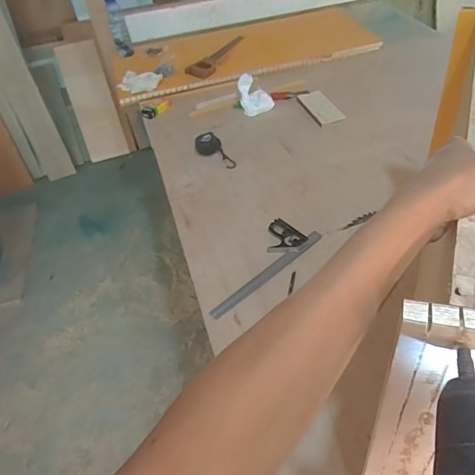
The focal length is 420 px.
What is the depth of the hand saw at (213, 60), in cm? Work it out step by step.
Opposite edges: (185, 73), (243, 38)
True size ≈ 24.9 cm
Size in the image = √((243 - 185)² + (73 - 38)²) = 68 px
Depth = focal length · true size / size in the image = 420 · 24.9 / 68 = 153.8 cm
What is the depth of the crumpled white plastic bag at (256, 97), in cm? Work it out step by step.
Opposite edges: (244, 73), (263, 113)
True size ≈ 13.9 cm
Size in the image = √((263 - 244)² + (113 - 73)²) = 44 px
Depth = focal length · true size / size in the image = 420 · 13.9 / 44 = 132.7 cm
